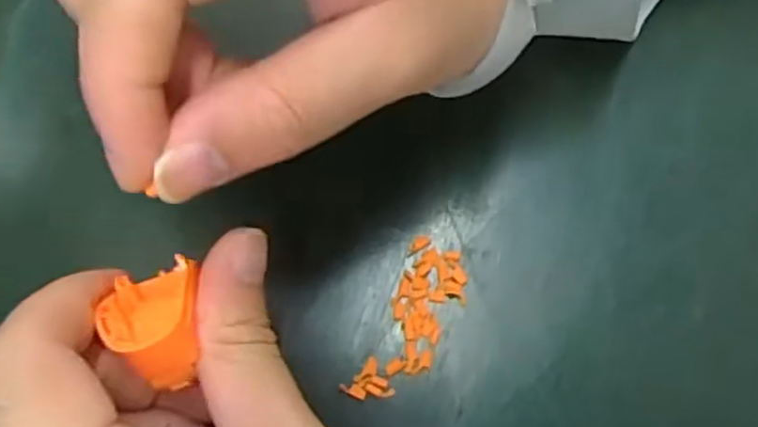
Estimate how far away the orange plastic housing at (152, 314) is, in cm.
16.8
